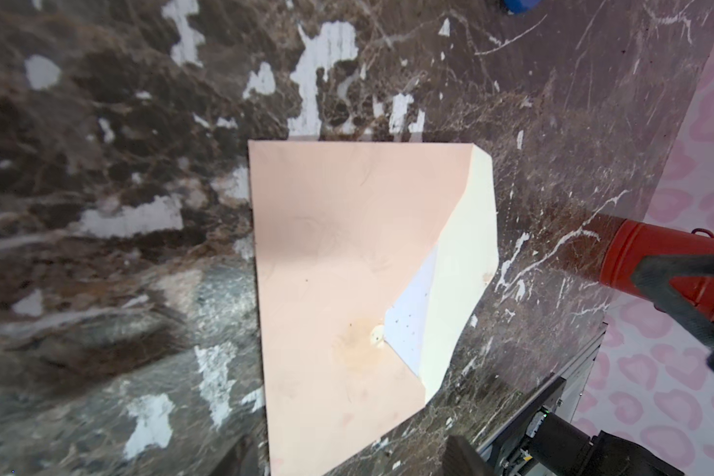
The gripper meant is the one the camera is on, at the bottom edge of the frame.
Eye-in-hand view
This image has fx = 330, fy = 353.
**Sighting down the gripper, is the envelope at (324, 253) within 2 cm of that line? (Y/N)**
N.

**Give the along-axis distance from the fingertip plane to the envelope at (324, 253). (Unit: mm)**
~61 mm.

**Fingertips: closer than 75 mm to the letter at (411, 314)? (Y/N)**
N.

